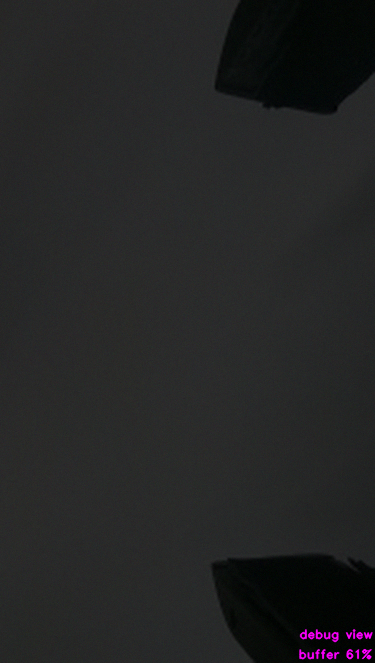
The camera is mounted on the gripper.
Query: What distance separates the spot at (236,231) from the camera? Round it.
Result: around 8 inches
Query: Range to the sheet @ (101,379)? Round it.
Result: around 10 inches
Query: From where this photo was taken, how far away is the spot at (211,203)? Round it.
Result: around 9 inches
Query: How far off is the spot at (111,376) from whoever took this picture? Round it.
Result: around 10 inches
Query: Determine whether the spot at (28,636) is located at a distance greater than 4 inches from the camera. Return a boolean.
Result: true
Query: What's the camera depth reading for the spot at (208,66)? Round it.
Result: around 9 inches
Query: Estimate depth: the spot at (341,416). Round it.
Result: around 6 inches
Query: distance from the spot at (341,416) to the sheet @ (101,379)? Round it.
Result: around 5 inches
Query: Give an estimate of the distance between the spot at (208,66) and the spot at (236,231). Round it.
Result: around 3 inches
